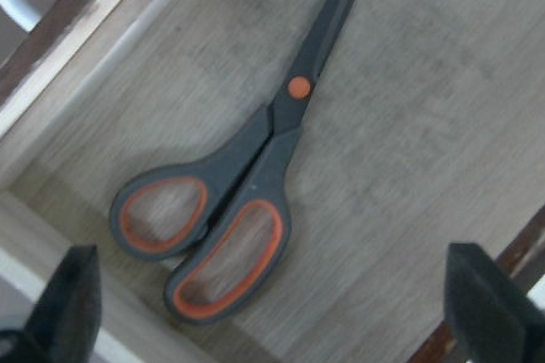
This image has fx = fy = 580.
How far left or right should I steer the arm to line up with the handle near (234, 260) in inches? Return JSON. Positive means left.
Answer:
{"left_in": 0.5}
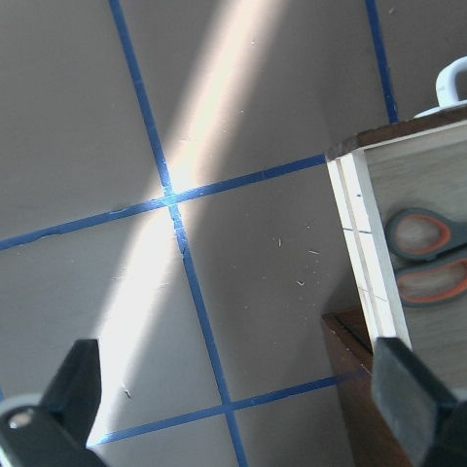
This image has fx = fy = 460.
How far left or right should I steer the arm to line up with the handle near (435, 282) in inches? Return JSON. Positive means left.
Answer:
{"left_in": -6.4}
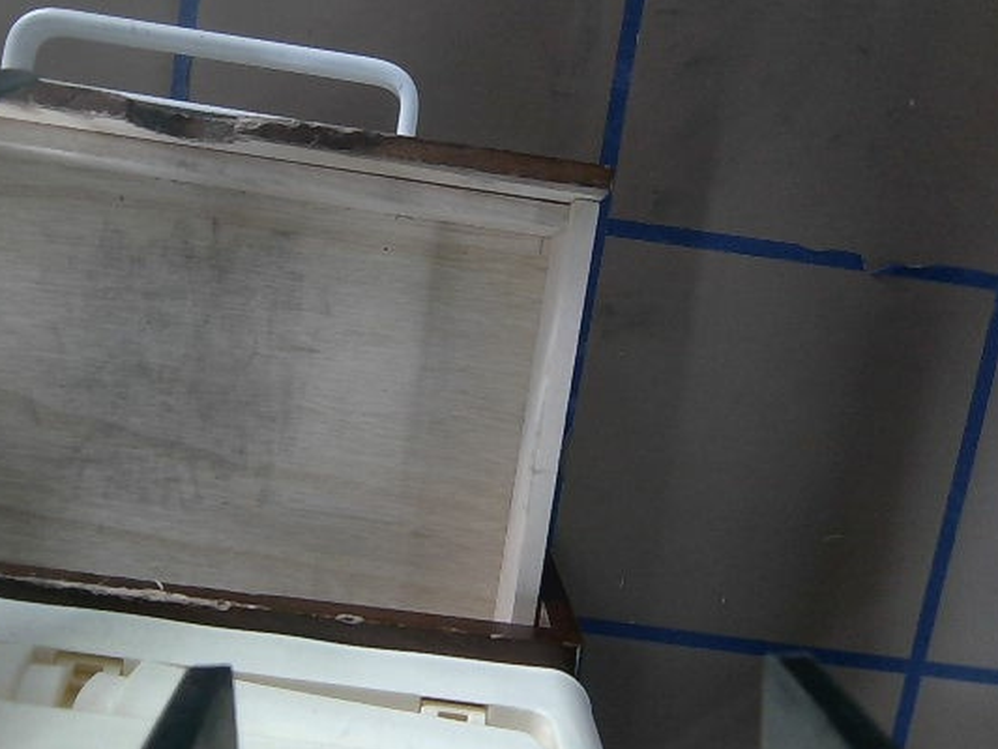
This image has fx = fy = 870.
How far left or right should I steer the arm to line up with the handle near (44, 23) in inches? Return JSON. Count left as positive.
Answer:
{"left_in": 6.4}
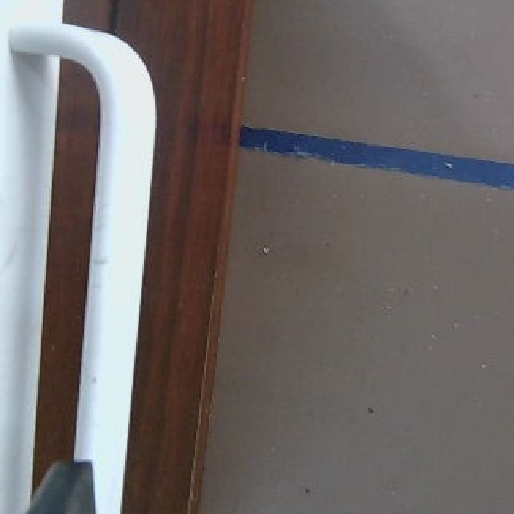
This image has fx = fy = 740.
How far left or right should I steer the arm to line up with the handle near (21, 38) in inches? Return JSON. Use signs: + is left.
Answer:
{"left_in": 2.5}
